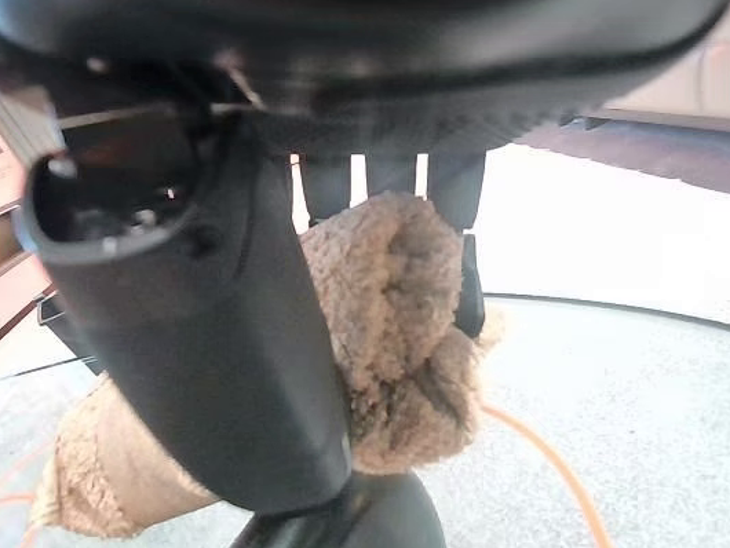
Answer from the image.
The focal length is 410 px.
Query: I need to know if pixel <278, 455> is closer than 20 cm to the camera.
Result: yes
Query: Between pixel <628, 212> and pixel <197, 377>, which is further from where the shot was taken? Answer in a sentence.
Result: Pixel <628, 212> is further.
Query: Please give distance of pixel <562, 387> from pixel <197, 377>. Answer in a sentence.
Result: That's roughly 62.9 cm.
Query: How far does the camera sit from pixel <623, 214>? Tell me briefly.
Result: 93.8 cm, roughly.
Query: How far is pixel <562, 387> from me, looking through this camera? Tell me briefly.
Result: Approximately 59.7 cm.
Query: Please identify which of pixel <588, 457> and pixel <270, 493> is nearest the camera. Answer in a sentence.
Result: That would be pixel <270, 493>.
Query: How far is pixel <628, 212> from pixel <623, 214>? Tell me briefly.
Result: Approximately 1.0 cm.
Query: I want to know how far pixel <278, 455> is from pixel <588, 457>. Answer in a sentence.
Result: I get 53.7 cm.
